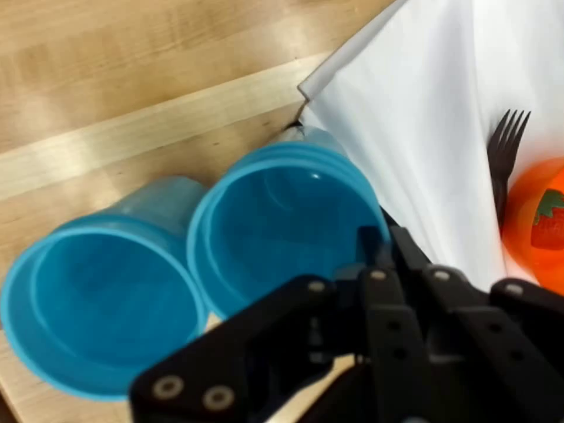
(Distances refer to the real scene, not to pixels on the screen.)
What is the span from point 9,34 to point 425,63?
26.5 centimetres

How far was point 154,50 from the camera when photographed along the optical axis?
0.277m

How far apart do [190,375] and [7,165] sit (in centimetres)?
24.9

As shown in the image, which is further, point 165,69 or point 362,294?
point 165,69

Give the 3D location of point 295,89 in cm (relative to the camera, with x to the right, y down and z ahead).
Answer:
(1.0, -8.4, 29.4)

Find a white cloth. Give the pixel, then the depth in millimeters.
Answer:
(403, 130), 308 millimeters

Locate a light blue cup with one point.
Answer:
(279,226)

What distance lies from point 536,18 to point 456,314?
1.019 ft

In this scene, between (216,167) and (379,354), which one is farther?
(216,167)

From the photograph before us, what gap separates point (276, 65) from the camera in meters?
0.290

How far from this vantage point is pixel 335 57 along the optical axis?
0.292 meters

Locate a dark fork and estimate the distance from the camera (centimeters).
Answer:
(503,150), 32.6 centimeters

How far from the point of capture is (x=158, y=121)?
285 millimetres

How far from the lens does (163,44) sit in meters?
0.277

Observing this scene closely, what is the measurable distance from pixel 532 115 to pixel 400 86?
4.53 inches

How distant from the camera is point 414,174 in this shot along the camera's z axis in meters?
0.315

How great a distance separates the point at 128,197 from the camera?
0.240 meters

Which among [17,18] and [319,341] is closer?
[319,341]

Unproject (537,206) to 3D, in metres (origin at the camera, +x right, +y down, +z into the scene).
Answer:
(0.183, -0.004, 0.298)

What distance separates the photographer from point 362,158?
30.7 centimetres
